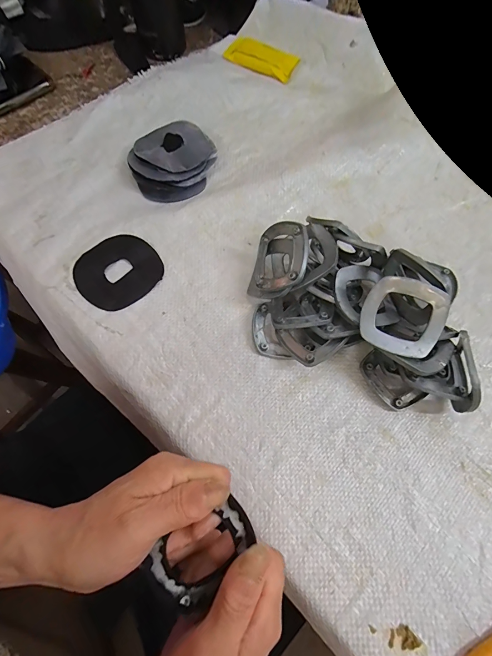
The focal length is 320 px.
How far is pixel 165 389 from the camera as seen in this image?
281mm

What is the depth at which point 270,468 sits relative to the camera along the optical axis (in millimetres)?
259

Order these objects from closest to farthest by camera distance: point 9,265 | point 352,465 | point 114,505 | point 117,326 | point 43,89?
1. point 114,505
2. point 352,465
3. point 117,326
4. point 9,265
5. point 43,89

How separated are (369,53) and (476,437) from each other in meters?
0.493

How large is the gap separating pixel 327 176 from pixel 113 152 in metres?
0.252

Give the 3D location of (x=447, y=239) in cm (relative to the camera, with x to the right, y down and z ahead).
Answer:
(22.2, -9.7, 35.2)

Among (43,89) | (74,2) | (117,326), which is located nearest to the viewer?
(117,326)

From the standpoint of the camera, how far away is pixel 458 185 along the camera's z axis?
0.383 m

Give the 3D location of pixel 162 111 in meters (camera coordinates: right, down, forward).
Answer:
(-0.108, -0.283, 0.418)

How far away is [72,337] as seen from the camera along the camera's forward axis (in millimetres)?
317

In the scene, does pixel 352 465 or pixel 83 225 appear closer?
pixel 352 465

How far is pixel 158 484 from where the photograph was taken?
0.613 feet

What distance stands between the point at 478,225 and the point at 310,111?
25.4 cm

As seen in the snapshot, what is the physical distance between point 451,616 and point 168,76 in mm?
636

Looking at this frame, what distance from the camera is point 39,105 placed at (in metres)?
0.417

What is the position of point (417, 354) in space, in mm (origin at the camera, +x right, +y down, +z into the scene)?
(134, 21, 250)

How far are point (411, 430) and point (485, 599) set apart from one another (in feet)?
0.394

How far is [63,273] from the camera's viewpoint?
317mm

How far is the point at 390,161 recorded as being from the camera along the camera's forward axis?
1.251 ft

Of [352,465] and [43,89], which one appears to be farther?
[43,89]

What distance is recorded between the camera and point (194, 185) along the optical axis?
364 millimetres

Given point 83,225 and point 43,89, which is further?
point 43,89

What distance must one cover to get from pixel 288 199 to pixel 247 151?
0.308 feet
